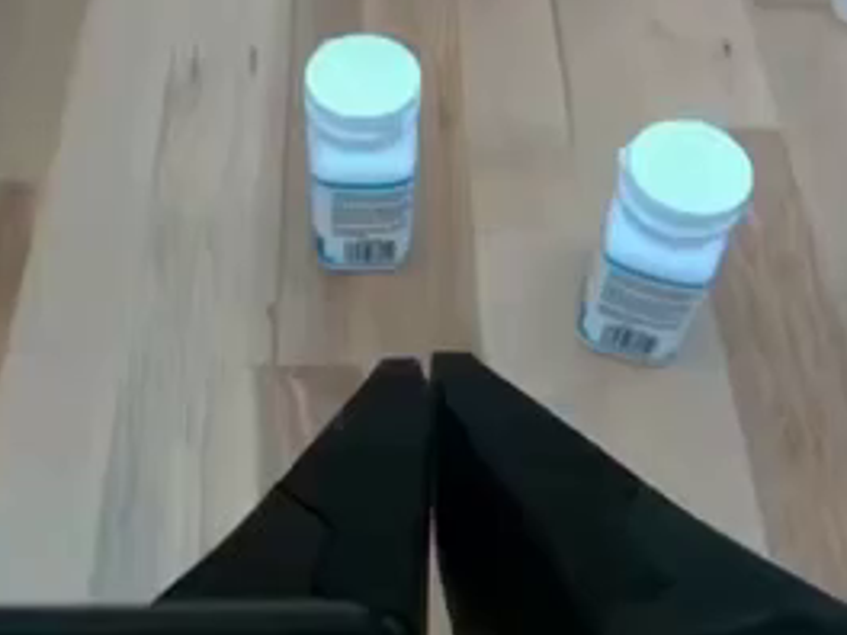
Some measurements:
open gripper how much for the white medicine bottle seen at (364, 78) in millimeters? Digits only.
36
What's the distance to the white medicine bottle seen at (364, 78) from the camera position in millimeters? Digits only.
348
